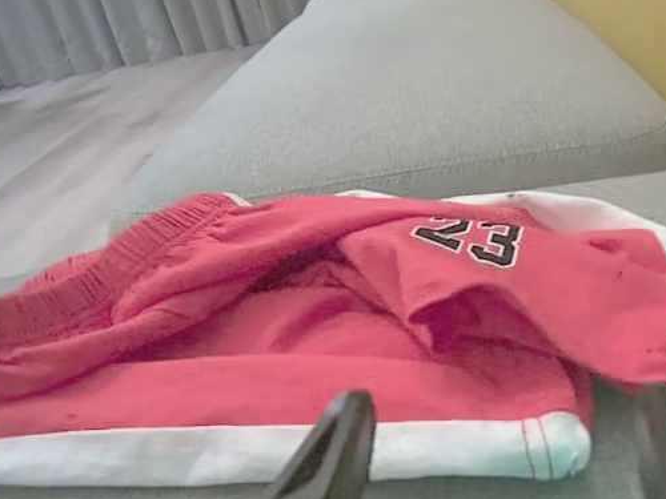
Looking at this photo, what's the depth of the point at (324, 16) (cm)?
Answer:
129.5 centimeters.
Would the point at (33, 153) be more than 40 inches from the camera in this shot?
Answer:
Yes.
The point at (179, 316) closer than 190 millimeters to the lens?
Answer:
No.
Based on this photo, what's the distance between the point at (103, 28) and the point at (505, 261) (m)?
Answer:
3.862 meters.
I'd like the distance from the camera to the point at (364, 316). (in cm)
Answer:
24.1 centimeters.
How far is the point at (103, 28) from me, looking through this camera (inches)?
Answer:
147.5 inches.
